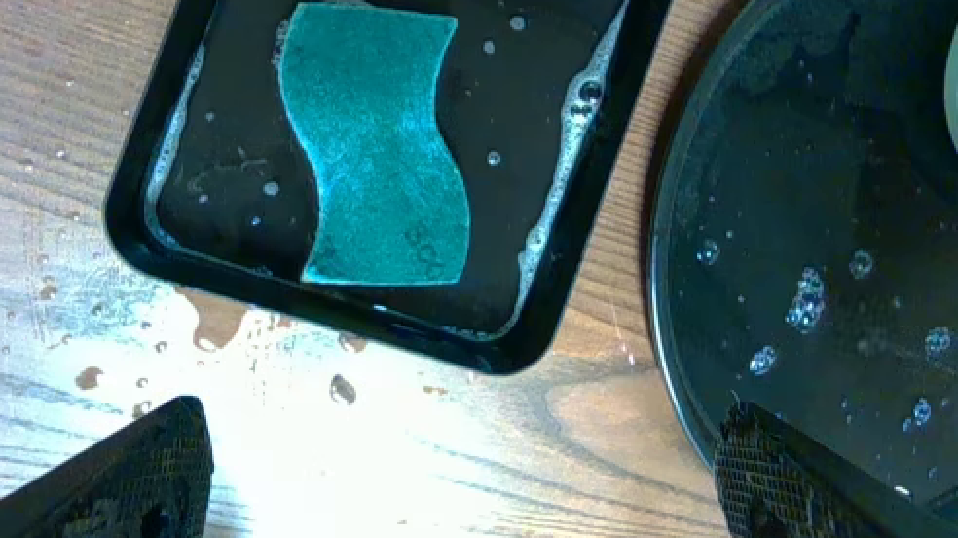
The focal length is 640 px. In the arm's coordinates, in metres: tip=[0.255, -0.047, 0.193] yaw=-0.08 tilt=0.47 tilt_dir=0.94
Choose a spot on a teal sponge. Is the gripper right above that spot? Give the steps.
Teal sponge: at (376, 145)
Spot straight below the gripper: (349, 260)
Error right in the image ~ 0.012 m
Error up in the image ~ 0.051 m
Image right, in the arm's axes = (cos(yaw), sin(yaw)) = (cos(-0.08), sin(-0.08)) = (0.997, -0.080)
Image up, in the arm's axes = (-sin(yaw), cos(yaw)) = (0.080, 0.997)
Move = error right * image right + error up * image up = 0.012 * (0.997, -0.080) + 0.051 * (0.080, 0.997) = (0.016, 0.050) m
Goal = tip + move = (0.255, -0.047) + (0.016, 0.050) = (0.271, 0.003) m
Length of the move = sqrt(0.016**2 + 0.050**2) = 0.052 m
Lined up (within 0.02 m)? 0.052 >= 0.02, so no
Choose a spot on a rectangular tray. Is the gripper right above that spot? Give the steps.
Rectangular tray: at (154, 178)
Spot straight below the gripper: (349, 260)
Error right in the image ~ -0.080 m
Error up in the image ~ 0.036 m
Image right, in the arm's axes = (cos(yaw), sin(yaw)) = (cos(-0.08), sin(-0.08)) = (0.997, -0.080)
Image up, in the arm's axes = (-sin(yaw), cos(yaw)) = (0.080, 0.997)
Move = error right * image right + error up * image up = -0.080 * (0.997, -0.080) + 0.036 * (0.080, 0.997) = (-0.077, 0.042) m
Goal = tip + move = (0.255, -0.047) + (-0.077, 0.042) = (0.178, -0.005) m
Length of the move = sqrt((-0.077)**2 + 0.042**2) = 0.088 m
Lined up (within 0.02 m)? 0.088 >= 0.02, so no
